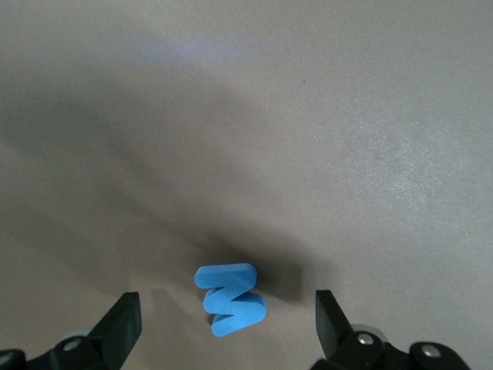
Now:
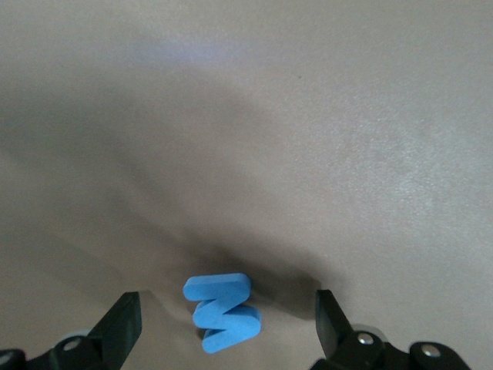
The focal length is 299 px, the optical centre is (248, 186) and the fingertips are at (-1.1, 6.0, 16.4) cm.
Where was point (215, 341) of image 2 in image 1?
[223, 325]
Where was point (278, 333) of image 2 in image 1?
[281, 318]
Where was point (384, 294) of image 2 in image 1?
[380, 283]
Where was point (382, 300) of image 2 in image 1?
[378, 289]
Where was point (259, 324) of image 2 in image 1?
[264, 311]
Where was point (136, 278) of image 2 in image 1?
[144, 267]
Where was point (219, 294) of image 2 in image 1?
[227, 282]
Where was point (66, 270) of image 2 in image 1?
[75, 259]
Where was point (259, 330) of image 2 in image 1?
[264, 316]
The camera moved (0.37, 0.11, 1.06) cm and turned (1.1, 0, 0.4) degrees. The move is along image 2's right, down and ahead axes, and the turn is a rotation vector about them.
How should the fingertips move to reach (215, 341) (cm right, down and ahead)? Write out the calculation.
In image 1: (223, 325)
Lens distortion: small
Corrected for the turn = (223, 325) rotated by (-1.1, 0, -0.4) degrees = (224, 332)
Parallax in x = 224 − 215 = 9 px, too small to triangulate
Depth by eye ≈ 14.5 cm
Right of the camera = (x − centre x) × depth ÷ focal length = (215 − 248) × 14.5 ÷ 299 = -1.6 cm
Down from the camera = (y − centre y) × depth ÷ focal length = (341 − 186) × 14.5 ÷ 299 = 7.5 cm
From the fingertips = (right, down, depth) − fingertips = (-1.6, 7.5, 14.5) − (-1.1, 6.0, 16.4) = (-0.5, 1.5, -1.9) cm
Would the fingertips close on that exact spot? maybe
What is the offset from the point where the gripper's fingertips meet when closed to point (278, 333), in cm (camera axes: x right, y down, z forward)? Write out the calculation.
In image 1: (281, 318)
Lens distortion: small
Corrected for the turn = (281, 318) rotated by (-1.1, 0, -0.4) degrees = (282, 325)
Parallax in y = 325 − 333 = -8 px, too small to triangulate
Depth by eye ≈ 15.2 cm
Right of the camera = (x − centre x) × depth ÷ focal length = (278 − 248) × 15.2 ÷ 299 = 1.5 cm
Down from the camera = (y − centre y) × depth ÷ focal length = (333 − 186) × 15.2 ÷ 299 = 7.5 cm
From the fingertips = (right, down, depth) − fingertips = (1.5, 7.5, 15.2) − (-1.1, 6.0, 16.4) = (2.6, 1.5, -1.2) cm
Would the fingertips close on that exact spot? maybe
